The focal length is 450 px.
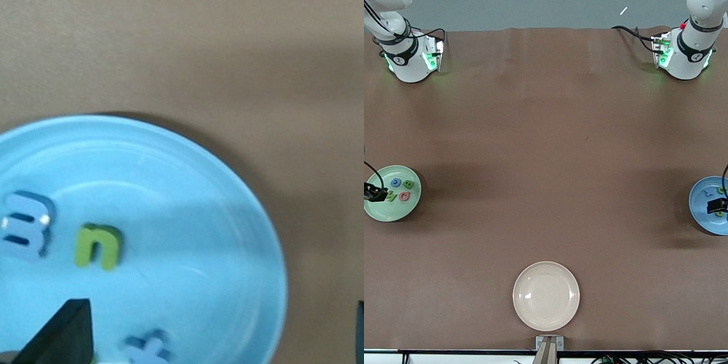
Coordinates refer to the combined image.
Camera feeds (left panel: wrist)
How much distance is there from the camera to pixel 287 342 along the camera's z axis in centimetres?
28.6

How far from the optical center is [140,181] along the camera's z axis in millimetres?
258

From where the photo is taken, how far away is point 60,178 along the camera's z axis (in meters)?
0.259

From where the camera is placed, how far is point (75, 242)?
27.0 centimetres

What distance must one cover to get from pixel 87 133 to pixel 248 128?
8.5 cm

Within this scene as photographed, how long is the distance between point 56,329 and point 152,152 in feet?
0.417

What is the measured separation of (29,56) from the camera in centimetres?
24.9

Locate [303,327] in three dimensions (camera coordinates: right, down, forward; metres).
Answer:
(0.077, 0.092, 0.282)

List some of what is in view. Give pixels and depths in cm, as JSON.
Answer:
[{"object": "blue plate", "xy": [225, 221], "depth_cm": 25.9}]

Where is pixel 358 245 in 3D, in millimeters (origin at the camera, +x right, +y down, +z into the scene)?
(107, 39, 266)

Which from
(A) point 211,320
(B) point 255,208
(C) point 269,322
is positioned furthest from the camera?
(A) point 211,320

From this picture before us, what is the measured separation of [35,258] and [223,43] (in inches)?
6.22

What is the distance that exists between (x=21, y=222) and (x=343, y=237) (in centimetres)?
18.4

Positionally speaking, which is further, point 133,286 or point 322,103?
point 133,286

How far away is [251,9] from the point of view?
234 millimetres

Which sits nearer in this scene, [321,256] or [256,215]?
[256,215]

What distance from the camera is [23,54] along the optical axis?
0.249 metres

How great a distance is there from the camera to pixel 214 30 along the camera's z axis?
0.783 feet
